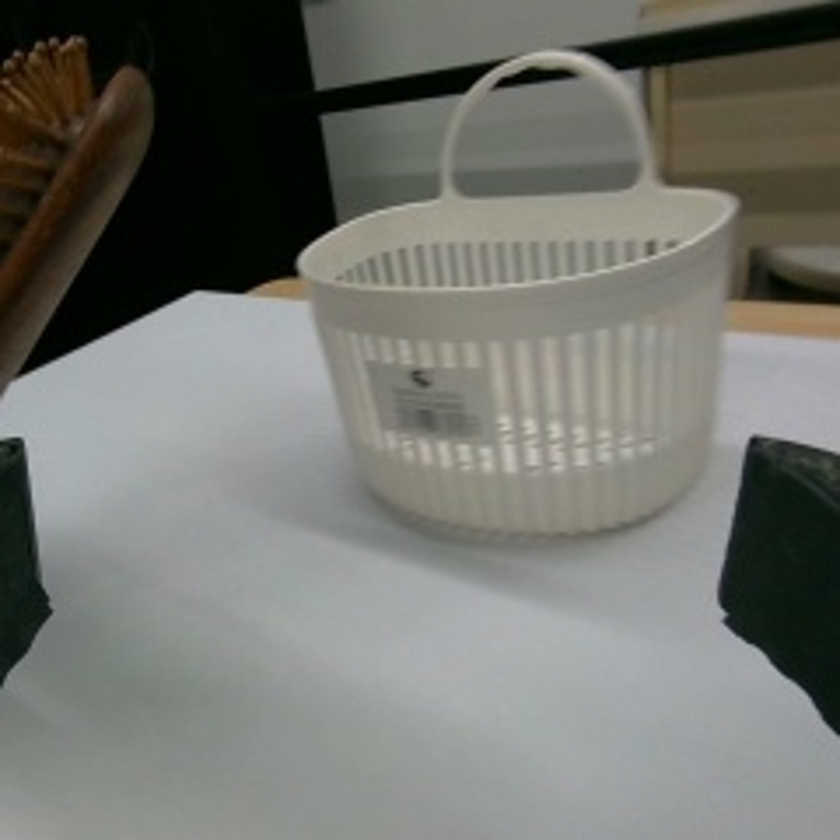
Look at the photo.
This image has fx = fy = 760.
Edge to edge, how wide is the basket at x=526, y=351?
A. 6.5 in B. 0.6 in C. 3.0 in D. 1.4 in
A. 6.5 in
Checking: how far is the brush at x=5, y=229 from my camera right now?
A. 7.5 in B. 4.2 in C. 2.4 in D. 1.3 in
A. 7.5 in
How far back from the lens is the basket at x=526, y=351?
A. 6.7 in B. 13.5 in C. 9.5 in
C. 9.5 in
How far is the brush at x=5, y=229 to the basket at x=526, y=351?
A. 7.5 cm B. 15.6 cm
B. 15.6 cm
